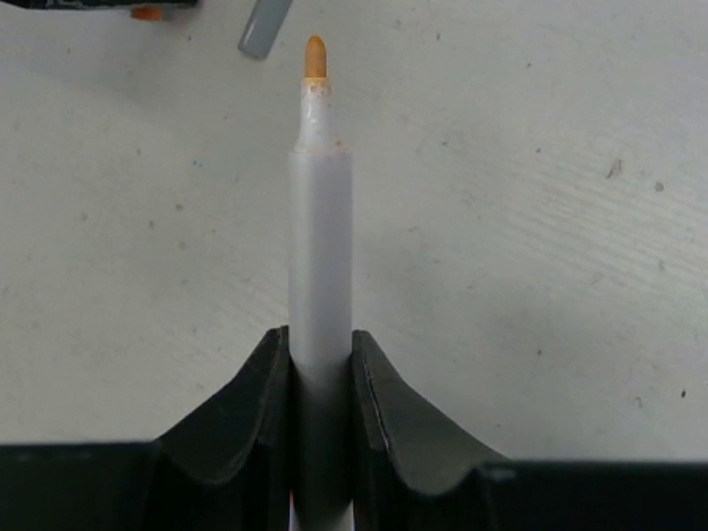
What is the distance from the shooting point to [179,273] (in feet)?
0.859

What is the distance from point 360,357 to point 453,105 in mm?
136

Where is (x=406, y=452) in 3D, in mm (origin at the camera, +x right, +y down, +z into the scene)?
(7, 24, 81)

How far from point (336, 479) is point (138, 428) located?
0.170 m

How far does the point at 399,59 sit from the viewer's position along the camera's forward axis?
0.779 ft

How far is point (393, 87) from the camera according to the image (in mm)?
238

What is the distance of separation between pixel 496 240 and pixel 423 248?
2.6 centimetres

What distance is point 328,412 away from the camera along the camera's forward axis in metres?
0.120

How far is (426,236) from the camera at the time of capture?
232 mm

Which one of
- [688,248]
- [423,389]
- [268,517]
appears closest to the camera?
[268,517]

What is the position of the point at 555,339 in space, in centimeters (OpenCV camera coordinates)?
(6.9, 2.6, 21.9)

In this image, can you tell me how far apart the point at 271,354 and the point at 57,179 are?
0.205m

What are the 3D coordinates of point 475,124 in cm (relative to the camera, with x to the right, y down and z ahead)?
(4.4, -5.2, 22.9)

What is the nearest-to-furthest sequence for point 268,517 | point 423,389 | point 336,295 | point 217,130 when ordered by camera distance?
point 268,517
point 336,295
point 423,389
point 217,130

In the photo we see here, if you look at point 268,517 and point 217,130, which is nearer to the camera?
point 268,517

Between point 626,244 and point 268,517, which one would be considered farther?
point 626,244

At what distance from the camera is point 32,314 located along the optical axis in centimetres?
28.4

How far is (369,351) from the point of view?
5.21 inches

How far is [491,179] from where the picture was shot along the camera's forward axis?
22.6cm

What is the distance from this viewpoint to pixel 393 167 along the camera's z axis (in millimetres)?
237

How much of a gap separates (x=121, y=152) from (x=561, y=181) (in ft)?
0.608

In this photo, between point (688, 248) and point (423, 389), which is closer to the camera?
point (688, 248)

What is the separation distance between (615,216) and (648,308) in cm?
3.2
